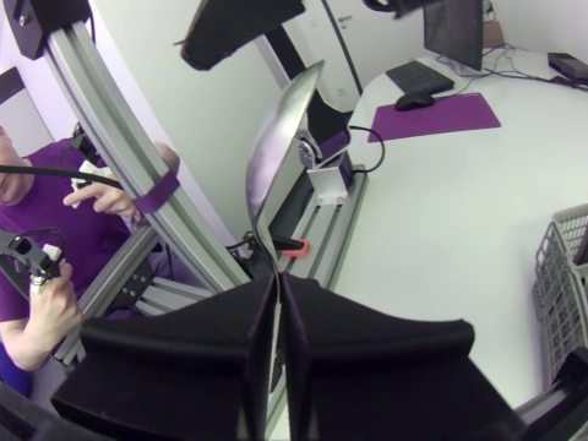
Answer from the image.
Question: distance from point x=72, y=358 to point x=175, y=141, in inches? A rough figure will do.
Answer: approx. 43 in

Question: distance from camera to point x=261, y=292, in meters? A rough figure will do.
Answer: approx. 0.08 m

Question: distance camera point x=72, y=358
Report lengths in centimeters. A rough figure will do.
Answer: approx. 40 cm

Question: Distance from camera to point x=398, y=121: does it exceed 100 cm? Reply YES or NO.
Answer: NO

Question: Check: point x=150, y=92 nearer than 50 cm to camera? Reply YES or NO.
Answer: NO

